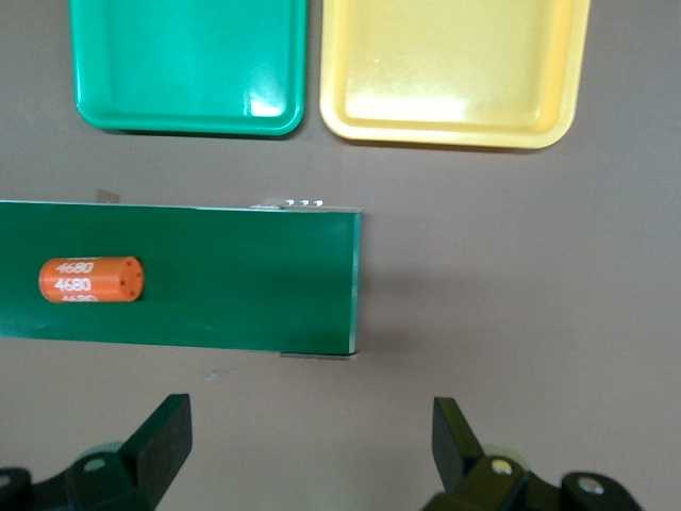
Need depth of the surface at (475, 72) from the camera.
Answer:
About 0.447 m.
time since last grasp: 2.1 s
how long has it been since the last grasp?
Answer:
2.1 seconds
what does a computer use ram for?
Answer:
short-term working memory
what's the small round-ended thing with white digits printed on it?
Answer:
it's an orange cylinder that looks like a battery cell marked 4680.
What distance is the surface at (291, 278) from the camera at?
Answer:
About 0.425 m.
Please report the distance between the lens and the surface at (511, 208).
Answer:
About 0.470 m.
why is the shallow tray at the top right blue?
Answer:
it isn't blue, that tray is yellow.
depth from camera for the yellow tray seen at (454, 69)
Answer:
About 0.448 m.
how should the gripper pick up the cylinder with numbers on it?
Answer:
gently, across its curved sides
